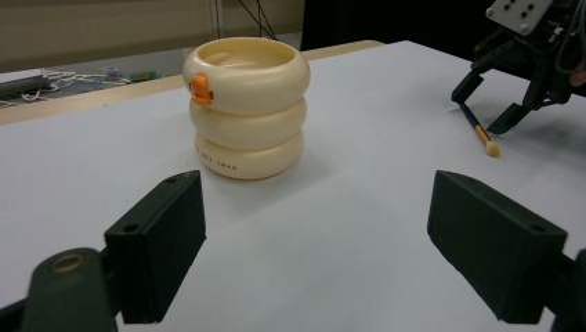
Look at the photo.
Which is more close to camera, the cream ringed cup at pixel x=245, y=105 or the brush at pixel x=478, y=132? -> the cream ringed cup
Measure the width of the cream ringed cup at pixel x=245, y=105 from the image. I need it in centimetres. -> I'd put it at 9.5 cm.
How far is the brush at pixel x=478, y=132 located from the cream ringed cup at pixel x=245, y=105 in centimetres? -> Around 28.7 cm, point to point.
